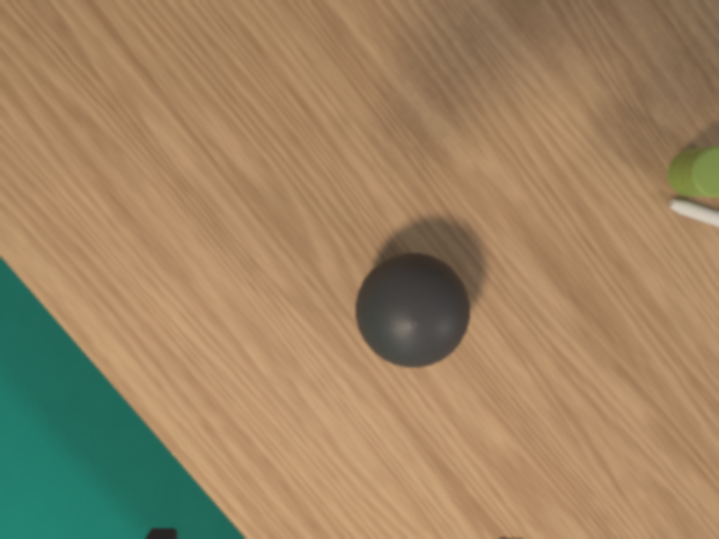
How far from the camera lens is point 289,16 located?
0.327 metres

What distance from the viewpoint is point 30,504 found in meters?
0.480

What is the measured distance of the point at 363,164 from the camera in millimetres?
338

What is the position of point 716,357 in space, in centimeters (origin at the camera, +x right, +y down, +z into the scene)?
(22.5, 5.5, 34.2)

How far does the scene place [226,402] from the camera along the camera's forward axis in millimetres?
369

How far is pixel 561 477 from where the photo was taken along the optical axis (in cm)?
36.1

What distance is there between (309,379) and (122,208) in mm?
166

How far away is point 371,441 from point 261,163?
197 millimetres

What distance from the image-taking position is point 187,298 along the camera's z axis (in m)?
0.359

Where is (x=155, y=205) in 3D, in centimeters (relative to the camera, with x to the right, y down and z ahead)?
(-13.2, -4.1, 35.1)

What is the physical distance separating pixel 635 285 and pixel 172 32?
12.86 inches

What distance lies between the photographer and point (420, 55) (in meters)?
0.326

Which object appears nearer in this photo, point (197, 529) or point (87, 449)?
point (87, 449)

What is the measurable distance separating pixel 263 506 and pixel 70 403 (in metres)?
0.331

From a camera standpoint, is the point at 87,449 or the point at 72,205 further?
the point at 87,449

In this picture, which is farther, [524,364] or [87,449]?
[87,449]

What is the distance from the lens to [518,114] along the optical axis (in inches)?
12.89
